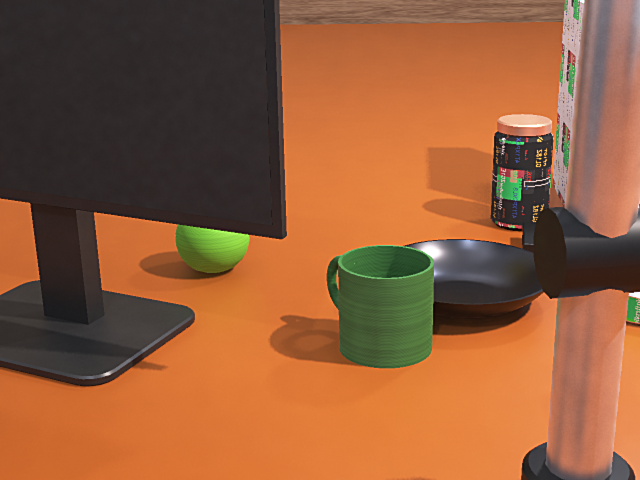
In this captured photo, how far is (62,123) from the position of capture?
2.762 ft

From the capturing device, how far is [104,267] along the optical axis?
109.4 cm

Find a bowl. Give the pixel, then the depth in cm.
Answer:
[480,277], 102.7 cm

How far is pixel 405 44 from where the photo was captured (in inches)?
108.73

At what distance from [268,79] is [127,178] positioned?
0.173 m

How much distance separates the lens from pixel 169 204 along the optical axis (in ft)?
2.684

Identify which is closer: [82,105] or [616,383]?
[616,383]

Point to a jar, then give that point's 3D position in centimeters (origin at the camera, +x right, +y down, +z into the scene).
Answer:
(521, 169), at (24.6, -8.6, 115.4)

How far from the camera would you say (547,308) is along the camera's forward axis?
0.961m

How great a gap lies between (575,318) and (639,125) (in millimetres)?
124

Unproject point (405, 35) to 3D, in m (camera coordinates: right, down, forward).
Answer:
(0.267, -0.638, 2.948)

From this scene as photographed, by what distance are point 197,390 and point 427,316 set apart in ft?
0.701

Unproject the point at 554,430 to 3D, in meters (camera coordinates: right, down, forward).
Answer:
(0.153, 0.124, 0.614)

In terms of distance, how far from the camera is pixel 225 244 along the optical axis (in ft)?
3.387

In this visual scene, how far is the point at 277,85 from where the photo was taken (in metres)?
0.737

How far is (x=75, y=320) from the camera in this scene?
36.45 inches

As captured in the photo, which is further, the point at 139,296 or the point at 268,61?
the point at 139,296

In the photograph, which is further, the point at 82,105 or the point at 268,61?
the point at 82,105

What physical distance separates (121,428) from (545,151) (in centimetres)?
64.3
